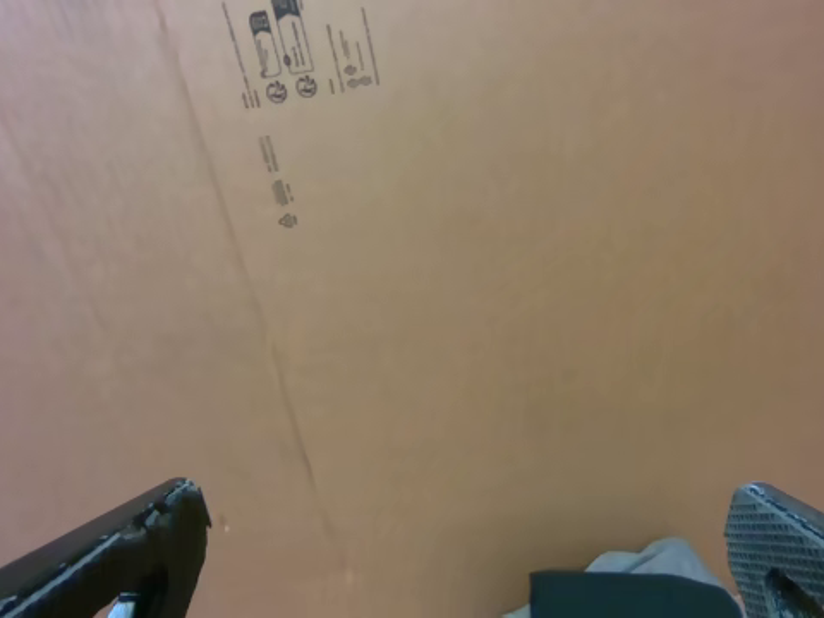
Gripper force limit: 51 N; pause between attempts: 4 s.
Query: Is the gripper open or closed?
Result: The gripper is open.
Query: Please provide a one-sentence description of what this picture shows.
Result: The picture shows a large expanse of creased brown cardboard with small dark printed markings near the top, while dark gripper fingers and a dark object beside some pale material appear along the bottom edge.
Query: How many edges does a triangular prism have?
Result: A triangular prism has nine edges.
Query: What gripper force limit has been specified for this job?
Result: 51 N
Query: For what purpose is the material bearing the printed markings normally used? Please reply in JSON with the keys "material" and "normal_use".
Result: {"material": "cardboard", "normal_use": "packaging, storing and shipping goods"}
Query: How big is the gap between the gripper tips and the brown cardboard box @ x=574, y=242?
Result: About 17.3 inches
